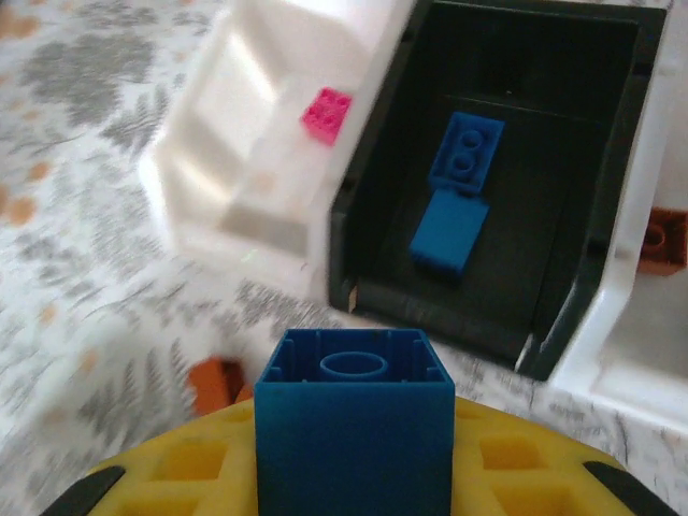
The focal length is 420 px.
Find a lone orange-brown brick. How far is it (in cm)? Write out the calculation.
Pixel: (667, 238)
Edge pixels: (661, 275), (669, 209)
Apparent size = sqrt((669 - 661)**2 + (275 - 209)**2) = 66 px
Physical size ~ 3.5 cm
Depth = focal length * physical size / apparent size = 420 * 3.5 / 66 = 22.3 cm
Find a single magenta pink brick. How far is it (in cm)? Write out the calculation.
Pixel: (327, 114)
Edge pixels: (313, 137), (335, 90)
Apparent size = sqrt((335 - 313)**2 + (137 - 90)**2) = 52 px
Physical size ~ 3.5 cm
Depth = focal length * physical size / apparent size = 420 * 3.5 / 52 = 28.3 cm
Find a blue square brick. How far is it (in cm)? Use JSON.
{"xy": [353, 414], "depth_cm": 6.3}
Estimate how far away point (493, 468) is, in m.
0.068
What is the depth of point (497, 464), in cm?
6.8
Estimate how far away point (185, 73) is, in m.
0.363
